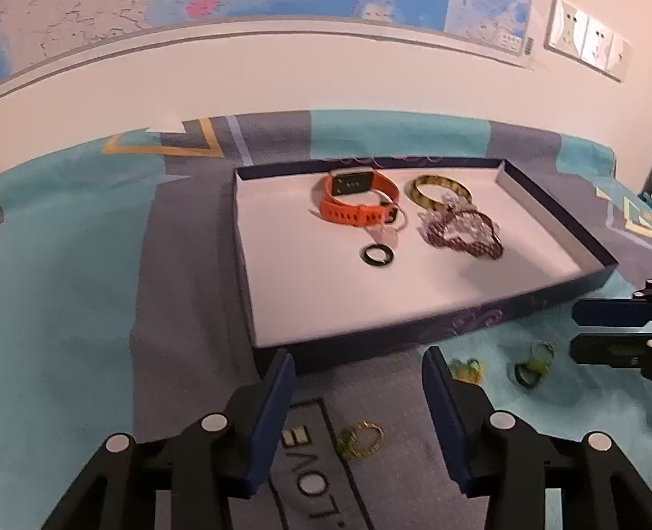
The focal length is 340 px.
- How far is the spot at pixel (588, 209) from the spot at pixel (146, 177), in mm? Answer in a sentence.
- They're about 535 mm apart.
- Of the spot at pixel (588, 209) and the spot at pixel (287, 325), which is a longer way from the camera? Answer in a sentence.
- The spot at pixel (588, 209) is deeper.
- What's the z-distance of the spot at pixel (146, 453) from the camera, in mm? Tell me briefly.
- Maybe 69 mm.
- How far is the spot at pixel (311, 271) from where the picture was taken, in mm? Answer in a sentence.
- The depth is 229 mm.
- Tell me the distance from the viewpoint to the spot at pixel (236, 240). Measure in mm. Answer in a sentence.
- It's about 214 mm away.
